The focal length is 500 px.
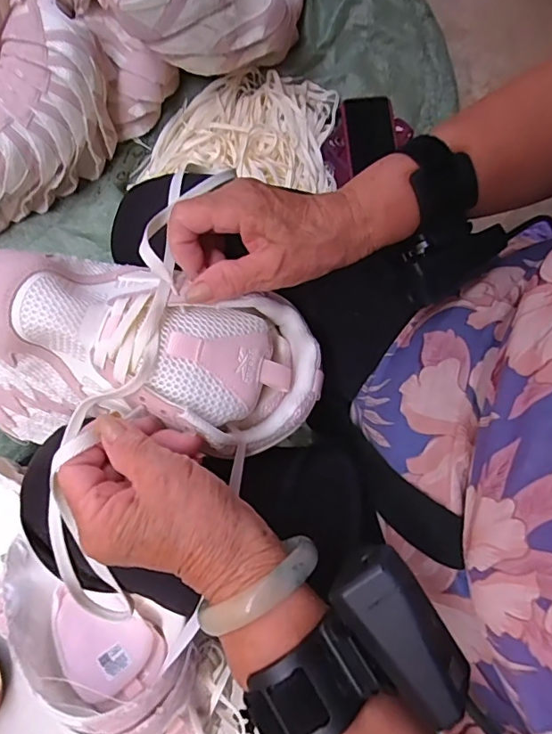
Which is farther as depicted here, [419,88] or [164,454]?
[419,88]

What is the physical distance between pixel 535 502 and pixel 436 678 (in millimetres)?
84

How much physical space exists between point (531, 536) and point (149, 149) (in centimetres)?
79.2

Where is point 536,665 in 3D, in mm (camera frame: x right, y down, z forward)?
(98, 113, 201)

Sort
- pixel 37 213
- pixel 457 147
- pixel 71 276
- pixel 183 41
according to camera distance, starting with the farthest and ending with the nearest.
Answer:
pixel 37 213 → pixel 183 41 → pixel 71 276 → pixel 457 147

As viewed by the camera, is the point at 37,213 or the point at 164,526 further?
the point at 37,213

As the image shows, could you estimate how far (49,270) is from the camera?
0.968 ft

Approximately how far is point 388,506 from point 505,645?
108 mm

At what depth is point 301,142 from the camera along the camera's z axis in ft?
2.513

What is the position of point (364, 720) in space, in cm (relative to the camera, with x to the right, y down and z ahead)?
(3.7, 14.9, 22.3)

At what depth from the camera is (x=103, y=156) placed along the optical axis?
74.6 centimetres

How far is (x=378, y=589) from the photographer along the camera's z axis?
0.718 ft

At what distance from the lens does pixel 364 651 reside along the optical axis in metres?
0.224

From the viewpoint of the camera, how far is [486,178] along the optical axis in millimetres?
292

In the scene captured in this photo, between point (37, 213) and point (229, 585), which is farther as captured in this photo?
point (37, 213)

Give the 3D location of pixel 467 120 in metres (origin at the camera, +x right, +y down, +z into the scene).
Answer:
(0.111, -0.144, 0.288)

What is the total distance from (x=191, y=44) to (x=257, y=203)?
501mm

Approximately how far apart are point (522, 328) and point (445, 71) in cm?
81.6

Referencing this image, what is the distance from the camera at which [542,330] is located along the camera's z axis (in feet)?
0.787

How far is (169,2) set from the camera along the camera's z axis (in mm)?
579

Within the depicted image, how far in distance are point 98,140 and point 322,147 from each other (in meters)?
0.351

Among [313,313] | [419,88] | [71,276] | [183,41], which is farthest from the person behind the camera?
[419,88]

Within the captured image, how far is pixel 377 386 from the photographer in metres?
0.364
